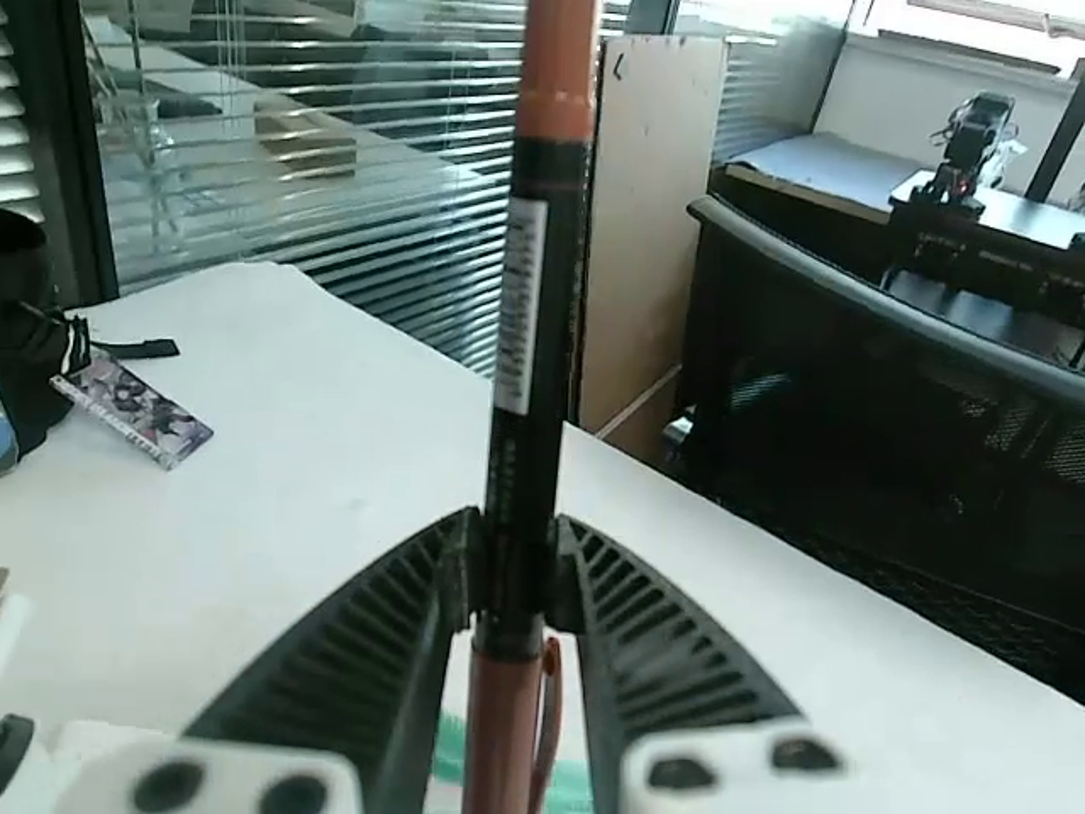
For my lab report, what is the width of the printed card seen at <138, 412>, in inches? 1.5 inches
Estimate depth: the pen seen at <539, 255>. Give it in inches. 4.7 inches
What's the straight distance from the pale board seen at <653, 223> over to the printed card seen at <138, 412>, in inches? 38.8 inches
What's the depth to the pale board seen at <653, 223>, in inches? 53.1 inches
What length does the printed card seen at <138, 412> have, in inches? 3.8 inches
